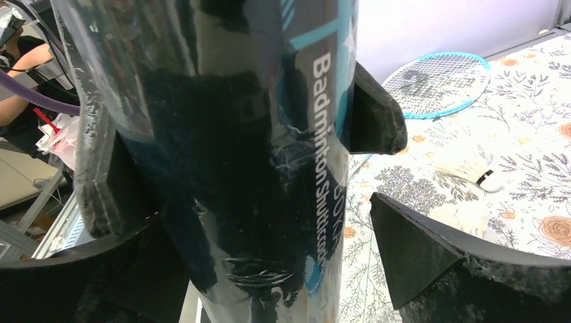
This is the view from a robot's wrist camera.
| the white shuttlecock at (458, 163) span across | 1.5 in |
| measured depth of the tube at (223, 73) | 2.1 in |
